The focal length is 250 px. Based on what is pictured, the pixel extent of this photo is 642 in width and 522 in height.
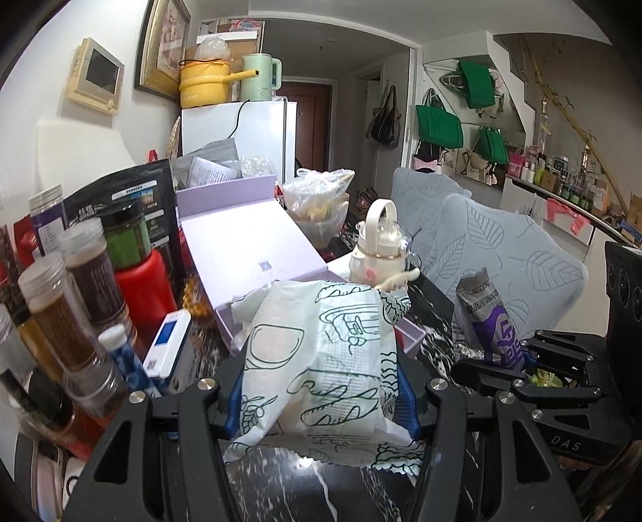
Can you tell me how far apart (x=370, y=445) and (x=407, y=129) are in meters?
2.148

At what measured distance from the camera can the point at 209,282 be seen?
36.3 centimetres

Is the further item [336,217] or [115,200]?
[336,217]

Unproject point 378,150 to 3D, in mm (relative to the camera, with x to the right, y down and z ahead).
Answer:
(613, -1277, 2322)

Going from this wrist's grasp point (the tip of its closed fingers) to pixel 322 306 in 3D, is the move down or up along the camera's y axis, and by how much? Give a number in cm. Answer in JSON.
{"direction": "up", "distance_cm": 2.2}

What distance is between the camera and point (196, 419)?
0.057 metres

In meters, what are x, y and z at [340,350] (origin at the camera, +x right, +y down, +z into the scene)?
(0.007, 0.025, 0.076)

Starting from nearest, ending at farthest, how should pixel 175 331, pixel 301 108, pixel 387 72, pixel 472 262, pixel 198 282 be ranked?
1. pixel 175 331
2. pixel 198 282
3. pixel 472 262
4. pixel 387 72
5. pixel 301 108

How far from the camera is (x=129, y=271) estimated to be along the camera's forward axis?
0.244 metres

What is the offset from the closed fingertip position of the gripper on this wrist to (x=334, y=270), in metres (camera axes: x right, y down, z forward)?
(0.030, -0.038, 0.385)

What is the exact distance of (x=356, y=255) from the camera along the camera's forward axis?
39.3cm

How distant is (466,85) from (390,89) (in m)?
0.751

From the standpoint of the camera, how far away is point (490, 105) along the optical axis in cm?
146.1

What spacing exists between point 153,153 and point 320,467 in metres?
1.006

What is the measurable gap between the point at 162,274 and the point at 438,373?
0.430m

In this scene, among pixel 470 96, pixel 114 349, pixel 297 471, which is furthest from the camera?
pixel 470 96

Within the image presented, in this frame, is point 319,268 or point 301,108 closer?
point 319,268

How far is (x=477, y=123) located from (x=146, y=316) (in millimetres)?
2808

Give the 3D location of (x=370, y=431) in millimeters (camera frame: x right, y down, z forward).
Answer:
(16, 51, 66)

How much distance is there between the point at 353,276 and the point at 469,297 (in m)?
0.299

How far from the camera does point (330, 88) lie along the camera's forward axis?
3.131 meters

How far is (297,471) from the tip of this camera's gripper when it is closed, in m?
0.197

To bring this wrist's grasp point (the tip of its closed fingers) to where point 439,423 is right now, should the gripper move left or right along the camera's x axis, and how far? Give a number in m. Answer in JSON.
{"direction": "right", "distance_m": 0.035}

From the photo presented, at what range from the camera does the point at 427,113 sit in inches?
58.66

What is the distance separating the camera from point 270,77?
83.3 centimetres

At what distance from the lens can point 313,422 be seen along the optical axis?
2.68 inches

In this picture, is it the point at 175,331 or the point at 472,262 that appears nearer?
the point at 175,331
